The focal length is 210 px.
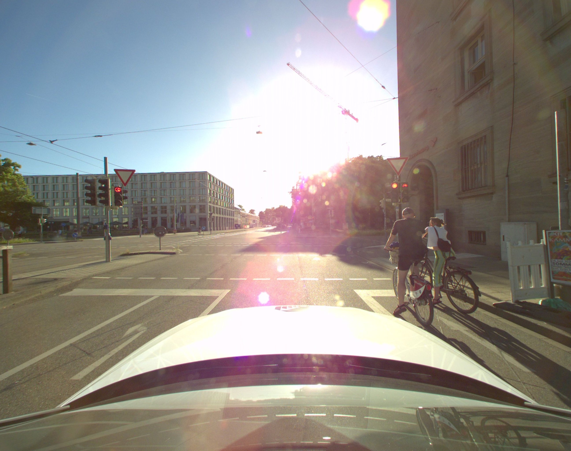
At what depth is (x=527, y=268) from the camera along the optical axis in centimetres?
367

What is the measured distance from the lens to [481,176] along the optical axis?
8360 millimetres

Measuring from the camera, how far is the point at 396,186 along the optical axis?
8395 millimetres

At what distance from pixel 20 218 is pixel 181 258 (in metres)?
49.4

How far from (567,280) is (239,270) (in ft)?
24.6

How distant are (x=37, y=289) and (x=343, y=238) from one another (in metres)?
21.0

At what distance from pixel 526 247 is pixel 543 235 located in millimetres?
334

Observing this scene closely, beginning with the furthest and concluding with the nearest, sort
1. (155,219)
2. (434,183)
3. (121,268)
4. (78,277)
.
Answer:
(155,219), (434,183), (121,268), (78,277)

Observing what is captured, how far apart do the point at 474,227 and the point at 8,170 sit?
2715 inches

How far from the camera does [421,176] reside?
1364 centimetres

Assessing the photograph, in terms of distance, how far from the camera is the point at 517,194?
704 cm

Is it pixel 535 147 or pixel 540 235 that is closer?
pixel 540 235

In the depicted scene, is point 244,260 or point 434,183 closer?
point 244,260

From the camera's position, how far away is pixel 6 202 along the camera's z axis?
35.4m

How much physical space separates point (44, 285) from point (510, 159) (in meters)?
14.4

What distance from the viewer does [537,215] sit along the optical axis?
646 cm

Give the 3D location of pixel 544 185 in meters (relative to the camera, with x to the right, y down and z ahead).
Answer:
(7.49, -1.12, 6.29)

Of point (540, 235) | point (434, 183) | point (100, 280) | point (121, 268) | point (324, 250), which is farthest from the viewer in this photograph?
point (324, 250)

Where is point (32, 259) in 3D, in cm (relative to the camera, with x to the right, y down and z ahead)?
(-1355, 183, 1126)

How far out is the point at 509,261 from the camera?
368 cm

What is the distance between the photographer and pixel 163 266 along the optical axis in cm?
820

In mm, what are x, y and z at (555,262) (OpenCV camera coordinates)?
(4421, 626, 3551)

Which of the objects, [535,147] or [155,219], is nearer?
[535,147]
